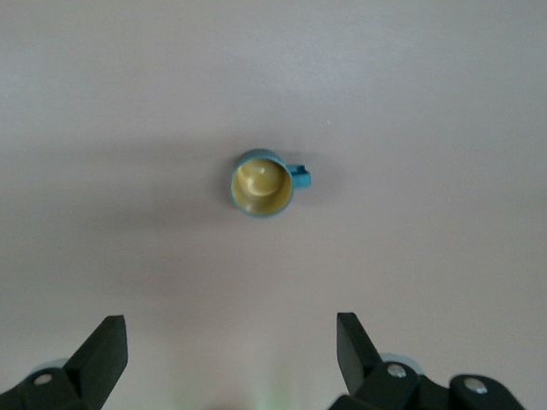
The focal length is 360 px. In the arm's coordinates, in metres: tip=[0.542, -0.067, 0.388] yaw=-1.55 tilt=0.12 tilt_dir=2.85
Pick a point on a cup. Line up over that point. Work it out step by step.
Cup: at (264, 183)
Going straight down, the gripper lands at: (255, 171)
Offset right in the image ≈ 0.015 m
Offset up in the image ≈ -0.018 m
Image right, in the arm's axes = (cos(yaw), sin(yaw)) = (cos(-1.55), sin(-1.55)) = (0.021, -1.000)
Image up, in the arm's axes = (-sin(yaw), cos(yaw)) = (1.000, 0.021)
Move = offset right · image right + offset up · image up = 0.015 · (0.021, -1.000) + (-0.018) · (1.000, 0.021) = (-0.018, -0.015) m
Goal = tip + move = (0.542, -0.067) + (-0.018, -0.015) = (0.524, -0.082) m
Distance to move = √((-0.018)² + (-0.015)²) = 0.023 m
Lined up to begin with (within 0.02 m)? 0.023 ≥ 0.02, so no
